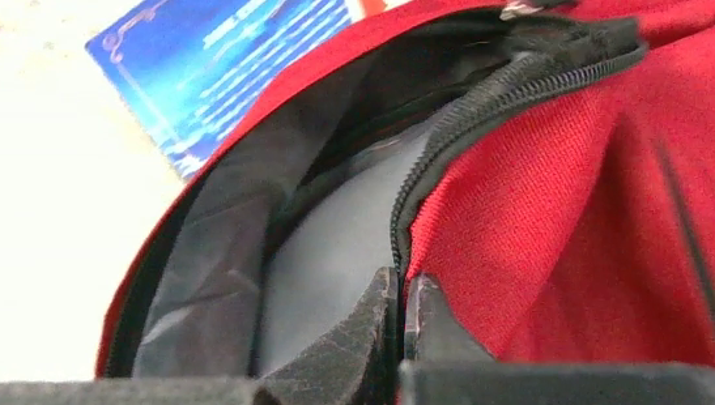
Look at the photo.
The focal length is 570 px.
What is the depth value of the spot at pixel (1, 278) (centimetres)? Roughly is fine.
36 centimetres.
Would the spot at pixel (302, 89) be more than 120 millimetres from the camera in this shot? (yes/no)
Yes.
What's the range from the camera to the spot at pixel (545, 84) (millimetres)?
135 millimetres.
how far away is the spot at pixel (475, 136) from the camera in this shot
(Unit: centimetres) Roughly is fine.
14 centimetres.
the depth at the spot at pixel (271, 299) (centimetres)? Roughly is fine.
25 centimetres.
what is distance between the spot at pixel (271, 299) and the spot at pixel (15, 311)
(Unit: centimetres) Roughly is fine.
19 centimetres.
